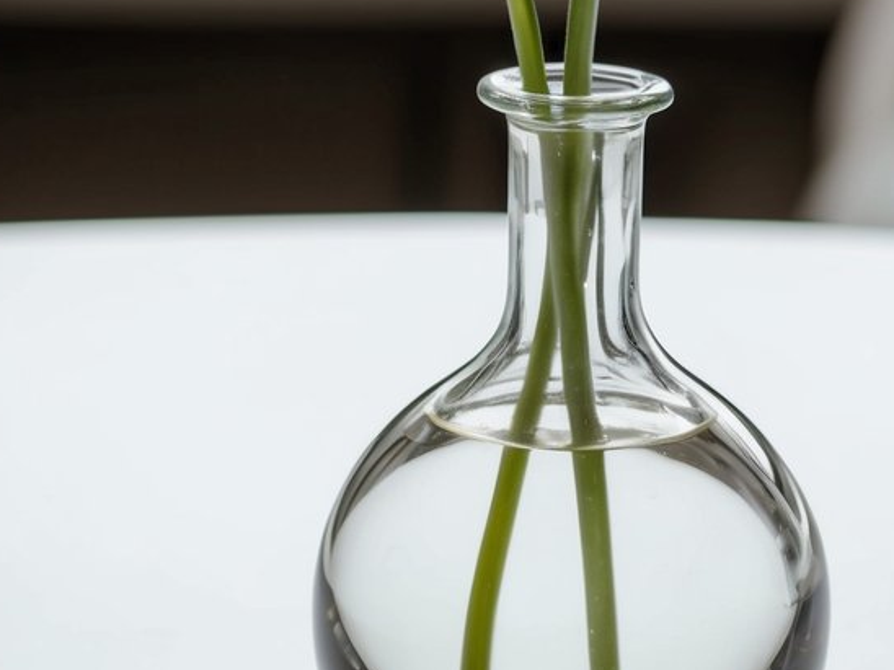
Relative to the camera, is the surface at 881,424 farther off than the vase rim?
Yes
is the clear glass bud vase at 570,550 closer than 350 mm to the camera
No
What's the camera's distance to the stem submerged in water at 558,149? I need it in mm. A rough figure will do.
648
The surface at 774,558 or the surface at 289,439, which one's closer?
surface at 774,558
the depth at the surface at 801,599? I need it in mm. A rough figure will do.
658
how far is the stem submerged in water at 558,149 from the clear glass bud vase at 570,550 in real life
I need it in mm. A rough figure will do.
72
